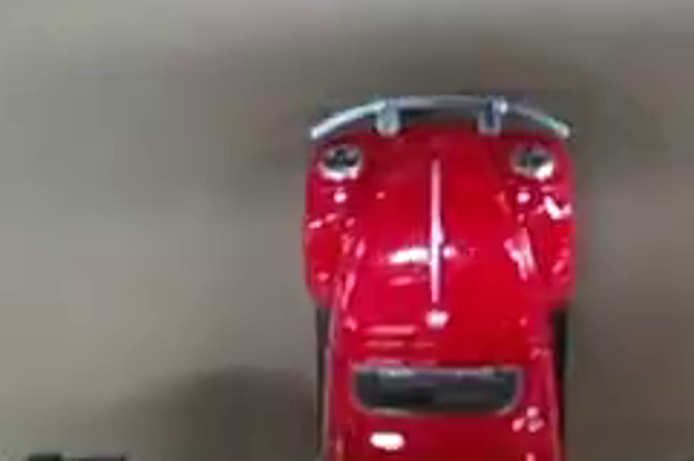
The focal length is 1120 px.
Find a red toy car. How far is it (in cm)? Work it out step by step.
Position in the image: (439, 194)
Edges: (321, 410), (562, 410)
Apparent span = 562 − 321 = 241 px
Real span ≈ 3.6 cm
Distance = focal length × real span / apparent span = 1120 × 3.6 / 241 = 16.7 cm
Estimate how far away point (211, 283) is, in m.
0.197
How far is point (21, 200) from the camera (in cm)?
19.5
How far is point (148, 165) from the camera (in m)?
0.194
